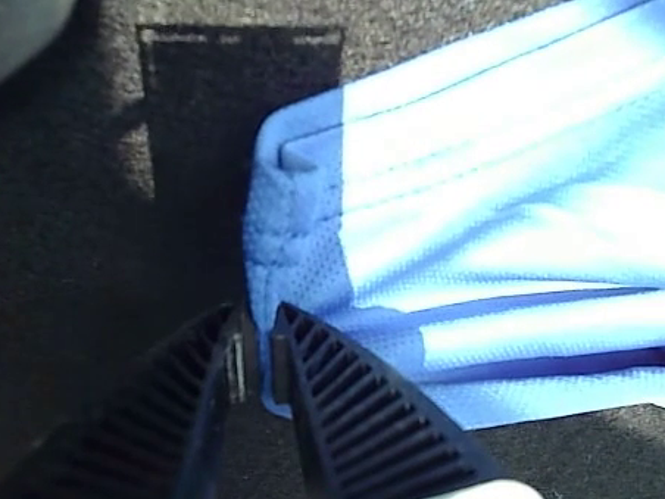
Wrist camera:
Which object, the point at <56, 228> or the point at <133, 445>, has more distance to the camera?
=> The more distant is the point at <56, 228>.
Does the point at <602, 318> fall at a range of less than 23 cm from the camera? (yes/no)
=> Yes.
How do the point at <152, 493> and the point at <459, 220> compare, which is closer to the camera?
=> The point at <152, 493> sits closer.
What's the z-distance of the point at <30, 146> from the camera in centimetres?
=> That's 14.8 cm.
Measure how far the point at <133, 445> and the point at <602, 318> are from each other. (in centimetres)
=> That's roughly 12.5 cm.
